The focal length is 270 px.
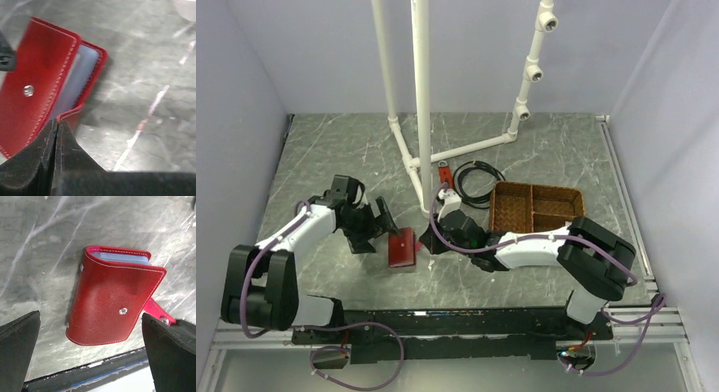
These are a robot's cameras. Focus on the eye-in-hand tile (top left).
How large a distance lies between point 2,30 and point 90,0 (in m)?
0.098

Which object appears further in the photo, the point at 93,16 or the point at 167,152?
the point at 93,16

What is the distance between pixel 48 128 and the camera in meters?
0.128

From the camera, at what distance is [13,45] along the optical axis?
0.821 feet

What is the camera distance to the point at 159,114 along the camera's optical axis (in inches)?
7.53

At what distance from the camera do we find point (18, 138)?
0.637 feet

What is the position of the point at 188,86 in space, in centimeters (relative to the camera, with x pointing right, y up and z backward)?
(5.9, 0.8, -18.5)

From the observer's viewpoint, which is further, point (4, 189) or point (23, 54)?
point (23, 54)

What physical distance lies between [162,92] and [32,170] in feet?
0.435

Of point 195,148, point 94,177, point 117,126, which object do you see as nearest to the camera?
point 94,177

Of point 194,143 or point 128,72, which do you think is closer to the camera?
point 194,143

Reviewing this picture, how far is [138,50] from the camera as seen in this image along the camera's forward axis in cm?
20.1

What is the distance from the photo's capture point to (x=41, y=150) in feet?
0.320

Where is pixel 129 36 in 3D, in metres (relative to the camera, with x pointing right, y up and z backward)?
(0.023, 0.046, -0.204)

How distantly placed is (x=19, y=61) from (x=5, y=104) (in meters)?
0.036

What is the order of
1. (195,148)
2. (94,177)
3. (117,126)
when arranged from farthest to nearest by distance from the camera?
1. (117,126)
2. (195,148)
3. (94,177)

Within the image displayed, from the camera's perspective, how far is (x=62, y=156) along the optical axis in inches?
3.61

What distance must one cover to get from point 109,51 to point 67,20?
0.162 ft

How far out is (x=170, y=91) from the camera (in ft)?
0.622

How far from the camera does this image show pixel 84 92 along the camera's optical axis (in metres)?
0.204

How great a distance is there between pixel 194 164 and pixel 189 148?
1.0 cm

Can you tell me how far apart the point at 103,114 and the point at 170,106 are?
0.050m

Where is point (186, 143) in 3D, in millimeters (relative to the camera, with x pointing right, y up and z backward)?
(57, -30, -183)
